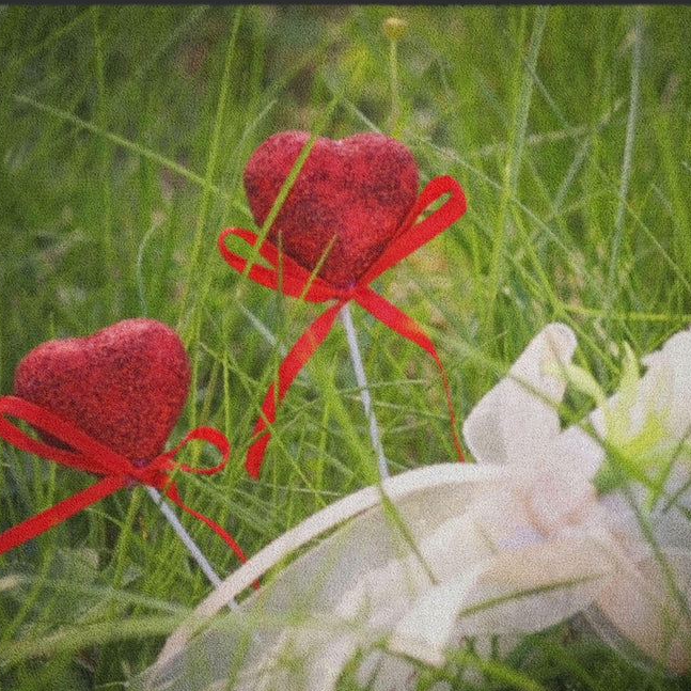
Input: For my lab report, what is the width of the large red heart seen at x=334, y=198? A rough figure will do.
Output: Roughly 4 cm
Input: Could you tell me whether the small red heart seen at x=113, y=386 would fit into a gap 10 cm wide? Answer yes or no.
Output: Yes
Input: the depth at the large red heart seen at x=334, y=198? A rough figure will do.
Output: Roughly 43 cm
